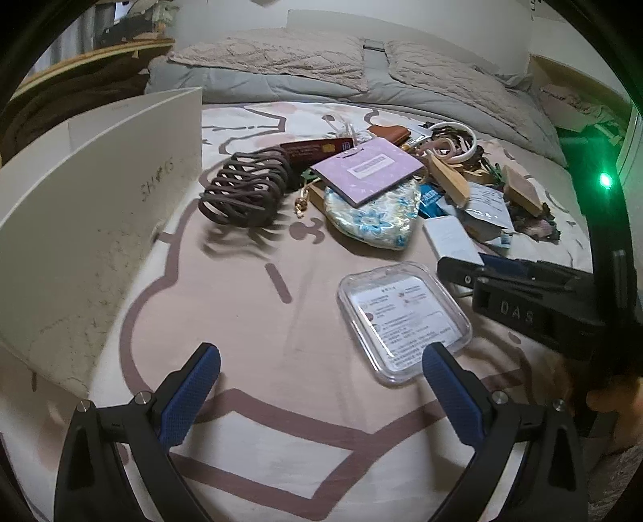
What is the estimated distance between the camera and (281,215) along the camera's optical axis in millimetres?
213

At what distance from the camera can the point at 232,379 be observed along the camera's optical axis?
115 mm

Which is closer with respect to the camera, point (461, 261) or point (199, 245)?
point (461, 261)

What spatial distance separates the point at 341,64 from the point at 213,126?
0.541 meters

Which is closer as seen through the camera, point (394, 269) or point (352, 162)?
point (394, 269)

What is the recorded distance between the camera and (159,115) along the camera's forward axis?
13.8 centimetres

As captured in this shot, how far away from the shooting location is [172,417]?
0.062 metres

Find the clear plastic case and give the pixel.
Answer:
[402,321]

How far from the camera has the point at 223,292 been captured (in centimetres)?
15.2

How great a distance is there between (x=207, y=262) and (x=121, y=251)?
0.069m

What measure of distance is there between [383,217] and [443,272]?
6.3 cm

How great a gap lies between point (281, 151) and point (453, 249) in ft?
0.585

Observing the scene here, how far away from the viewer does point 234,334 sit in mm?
133

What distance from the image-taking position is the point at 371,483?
0.083m

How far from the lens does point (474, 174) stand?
25.9 cm

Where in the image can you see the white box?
(80, 201)

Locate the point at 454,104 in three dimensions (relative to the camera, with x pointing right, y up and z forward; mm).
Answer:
(499, 631, 643)

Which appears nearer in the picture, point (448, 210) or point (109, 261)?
point (109, 261)

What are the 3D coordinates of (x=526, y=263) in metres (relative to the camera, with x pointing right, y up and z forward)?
(0.172, 0.010, 0.151)
